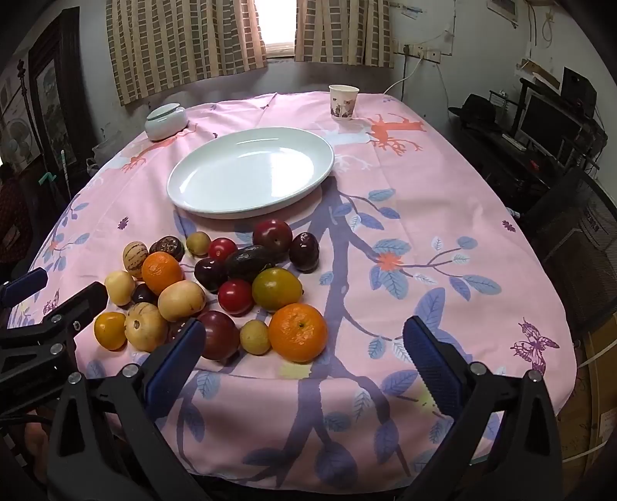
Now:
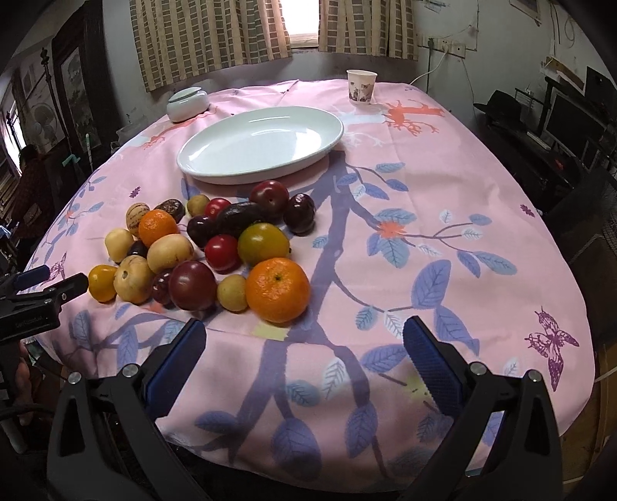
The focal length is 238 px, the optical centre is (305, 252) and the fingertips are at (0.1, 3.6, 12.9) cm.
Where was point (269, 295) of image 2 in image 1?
[295, 342]
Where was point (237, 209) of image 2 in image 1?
[248, 255]
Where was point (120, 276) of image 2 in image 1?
[131, 325]
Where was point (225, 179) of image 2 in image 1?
[223, 216]
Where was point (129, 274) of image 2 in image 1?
[141, 324]
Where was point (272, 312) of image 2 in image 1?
[298, 355]
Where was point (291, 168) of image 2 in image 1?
[288, 201]
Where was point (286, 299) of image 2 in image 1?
[310, 343]
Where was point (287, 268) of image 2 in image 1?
[308, 314]
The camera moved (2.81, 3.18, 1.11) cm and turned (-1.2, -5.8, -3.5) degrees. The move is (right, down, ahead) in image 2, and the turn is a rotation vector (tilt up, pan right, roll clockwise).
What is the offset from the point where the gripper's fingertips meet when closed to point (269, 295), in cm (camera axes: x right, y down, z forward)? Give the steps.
Match in image 1: (295, 342)
Lens distortion: small
Corrected for the turn = (295, 342) rotated by (1.2, 5.8, 3.5) degrees = (314, 336)
Disparity in x = 314 - 269 = 45 px
Pixels from centre = 314 - 305 = 9 px
Depth = (focal length * move right - pixels from centre * move ahead) / disparity = (238 * 2.81 - 9 * 1.11) / 45 = (668.78 - 9.99) / 45 = 658.79 / 45 = 14.6 cm
Right of the camera = (x - centre x) * depth / focal length = (269 - 305) * 14.6 / 238 = -2.2 cm
Down from the camera = (y - centre y) * depth / focal length = (295 - 252) * 14.6 / 238 = 2.6 cm
From the fingertips = (right, down, depth) - fingertips = (-2.2, 2.6, 14.6) - (0.1, 3.6, 12.9) = (-2.3, -1.0, 1.7) cm
If I closed now, would that point be between the fingertips? no
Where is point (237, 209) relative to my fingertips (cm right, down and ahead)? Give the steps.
Match in image 1: (248, 255)
Lens distortion: small
Corrected for the turn = (248, 255) rotated by (1.2, 5.8, 3.5) degrees = (273, 247)
Disparity in y = 247 - 209 = 38 px
Pixels from centre = 247 - 252 = -5 px
Depth = (focal length * move down - pixels from centre * move ahead) / disparity = (238 * 3.18 - (-5) * 1.11) / 38 = (756.84 - (-5.55)) / 38 = 762.39 / 38 = 20.1 cm
Right of the camera: about -6.0 cm
Down from the camera: about -3.7 cm
From the fingertips = (right, down, depth) - fingertips = (-6.0, -3.7, 20.1) - (0.1, 3.6, 12.9) = (-6.1, -7.3, 7.2) cm
If I closed now, would that point be between the fingertips? no
